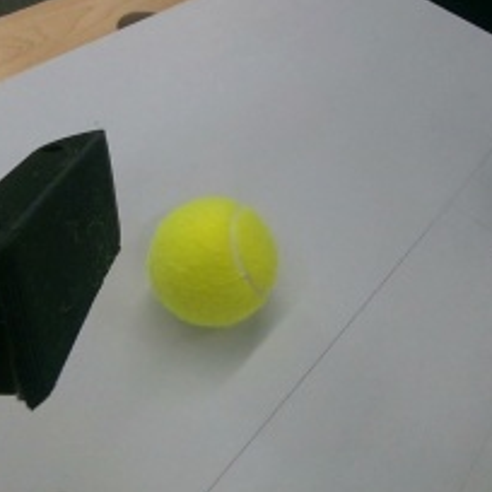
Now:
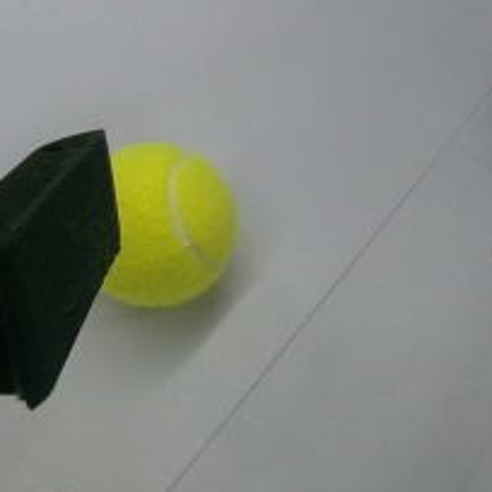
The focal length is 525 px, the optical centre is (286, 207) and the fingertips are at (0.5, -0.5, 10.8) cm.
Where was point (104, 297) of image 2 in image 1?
[167, 315]
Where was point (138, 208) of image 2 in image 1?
[206, 244]
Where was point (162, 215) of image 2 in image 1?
[224, 251]
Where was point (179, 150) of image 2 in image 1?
[235, 203]
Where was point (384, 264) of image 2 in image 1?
[397, 299]
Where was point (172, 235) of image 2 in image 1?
[231, 266]
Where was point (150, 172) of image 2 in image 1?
[215, 219]
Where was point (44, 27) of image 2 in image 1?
[113, 105]
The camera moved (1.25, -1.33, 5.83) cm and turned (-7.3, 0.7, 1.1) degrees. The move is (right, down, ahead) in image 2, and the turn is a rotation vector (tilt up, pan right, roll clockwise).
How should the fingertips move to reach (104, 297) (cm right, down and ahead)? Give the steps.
Match in image 1: (167, 315)
Lens distortion: small
With the camera's turn undone = (167, 315) rotated by (7.3, -0.7, -1.1) degrees = (164, 249)
Parallax in x = 164 - 104 = 60 px
Pixels from centre = 164 - 286 = -122 px
Depth = (focal length * move right - pixels from centre * move ahead) / parallax = (525 * 1.25 - (-122) * 5.83) / 60 = (656.25 - (-711.26)) / 60 = 1367.51 / 60 = 22.8 cm
Right of the camera = (x - centre x) * depth / focal length = (104 - 286) * 22.8 / 525 = -7.9 cm
Down from the camera = (y - centre y) * depth / focal length = (297 - 207) * 22.8 / 525 = 3.9 cm
Offset = (right, down, depth) - fingertips = (-7.9, 3.9, 22.8) - (0.5, -0.5, 10.8) = (-8.4, 4.4, 12.0) cm
Between the fingers? no
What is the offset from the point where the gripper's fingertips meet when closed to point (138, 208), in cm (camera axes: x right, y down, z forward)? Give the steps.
Match in image 1: (206, 244)
Lens distortion: small
With the camera's turn undone = (206, 244) rotated by (7.3, -0.7, -1.1) degrees = (200, 179)
Parallax in x = 200 - 138 = 62 px
Pixels from centre = 200 - 286 = -86 px
Depth = (focal length * move right - pixels from centre * move ahead) / parallax = (525 * 1.25 - (-86) * 5.83) / 62 = (656.25 - (-501.38)) / 62 = 1157.63 / 62 = 18.7 cm
Right of the camera = (x - centre x) * depth / focal length = (138 - 286) * 18.7 / 525 = -5.3 cm
Down from the camera = (y - centre y) * depth / focal length = (208 - 207) * 18.7 / 525 = 0.0 cm
Offset = (right, down, depth) - fingertips = (-5.3, 0.0, 18.7) - (0.5, -0.5, 10.8) = (-5.8, 0.5, 7.9) cm
Between the fingers? no
